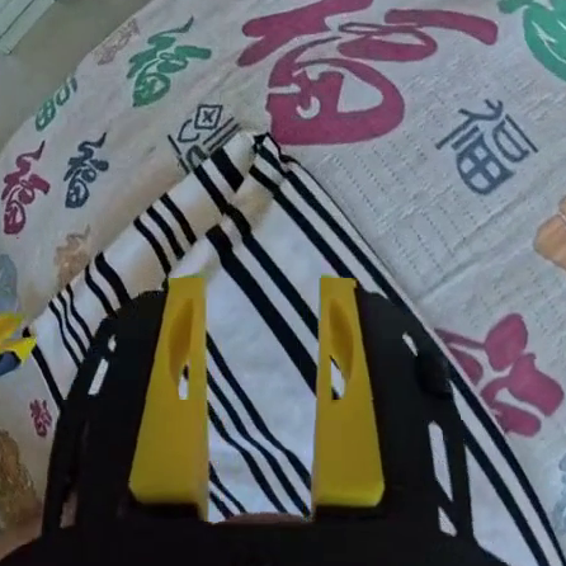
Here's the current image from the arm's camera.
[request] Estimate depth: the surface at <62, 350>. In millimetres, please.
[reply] Depth: 313mm.
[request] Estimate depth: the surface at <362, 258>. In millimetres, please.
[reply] Depth: 237mm.
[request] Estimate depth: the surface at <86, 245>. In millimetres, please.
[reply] Depth: 316mm.
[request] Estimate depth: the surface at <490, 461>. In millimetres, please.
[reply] Depth: 198mm.
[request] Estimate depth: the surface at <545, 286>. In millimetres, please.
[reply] Depth: 202mm.
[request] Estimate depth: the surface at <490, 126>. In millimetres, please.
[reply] Depth: 220mm.
